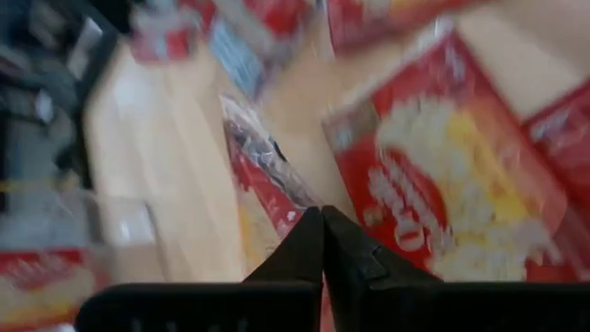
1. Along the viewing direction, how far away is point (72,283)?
I'd say 38.8 centimetres.
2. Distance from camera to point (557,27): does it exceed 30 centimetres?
No.
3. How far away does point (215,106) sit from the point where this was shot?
It's about 33.5 centimetres away.
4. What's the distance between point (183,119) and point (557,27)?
Roughly 35.2 centimetres in a straight line.
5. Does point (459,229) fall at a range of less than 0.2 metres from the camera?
Yes.
